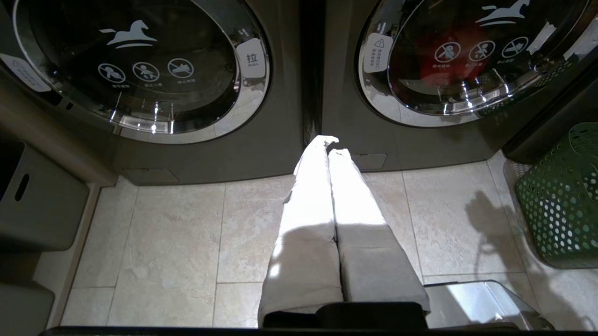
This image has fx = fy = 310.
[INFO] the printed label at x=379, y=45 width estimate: 5.5 centimeters
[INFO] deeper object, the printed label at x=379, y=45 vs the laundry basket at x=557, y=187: the laundry basket
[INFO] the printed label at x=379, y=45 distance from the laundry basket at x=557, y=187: 71.7 centimeters
